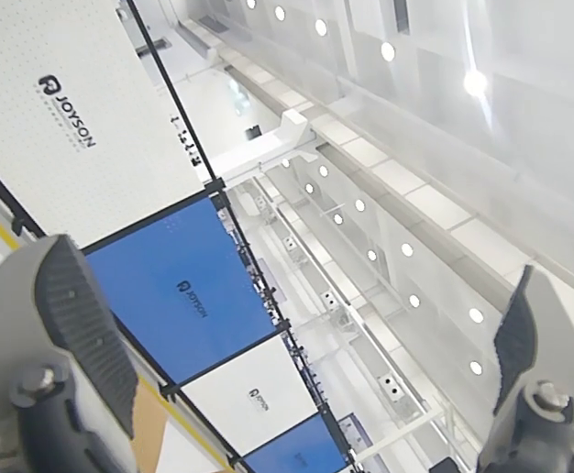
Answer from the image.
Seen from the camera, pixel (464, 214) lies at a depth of 6.71 meters.
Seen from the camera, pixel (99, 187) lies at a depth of 2.54 meters.
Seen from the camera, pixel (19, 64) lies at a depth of 2.09 meters.
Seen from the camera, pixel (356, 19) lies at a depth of 7.02 meters.
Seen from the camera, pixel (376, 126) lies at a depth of 7.81 meters.
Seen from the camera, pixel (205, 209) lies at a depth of 2.85 meters.
